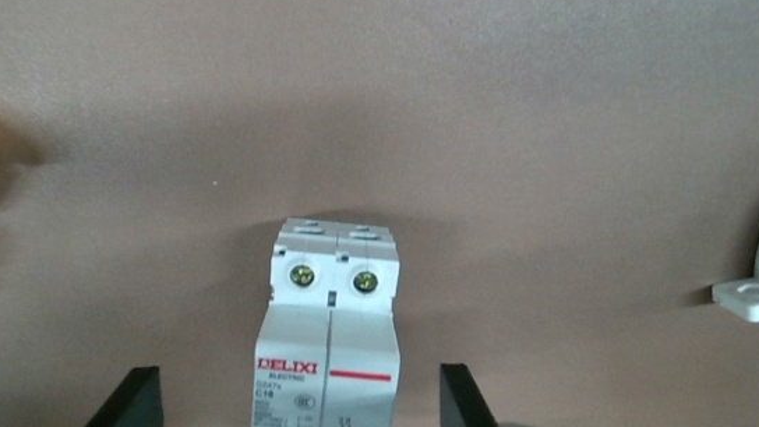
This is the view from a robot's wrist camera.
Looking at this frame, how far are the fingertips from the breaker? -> approximately 0.036 meters
